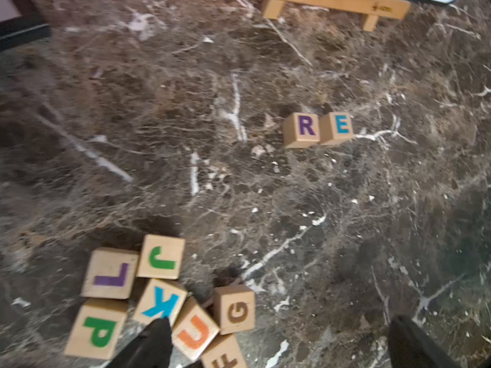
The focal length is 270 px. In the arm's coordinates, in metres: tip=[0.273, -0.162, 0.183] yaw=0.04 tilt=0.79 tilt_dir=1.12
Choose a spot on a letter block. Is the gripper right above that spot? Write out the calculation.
Letter block: at (96, 329)
Spot straight below the gripper: (198, 273)
Gap right in the picture: about -0.072 m
Gap up in the picture: about -0.027 m
Picture right, in the arm's axes = (cos(yaw), sin(yaw)) = (cos(0.04), sin(0.04)) = (0.999, 0.040)
Picture up, in the arm's axes = (-sin(yaw), cos(yaw)) = (-0.040, 0.999)
Move = gap right * picture right + gap up * picture up = -0.072 * (0.999, 0.040) + (-0.027) * (-0.040, 0.999) = (-0.071, -0.030) m
Target = tip + move = (0.273, -0.162) + (-0.071, -0.030) = (0.202, -0.192) m
Distance to move = sqrt((-0.071)^2 + (-0.030)^2) = 0.077 m
Lined up (within 0.02 m)? 0.077 >= 0.02, so no
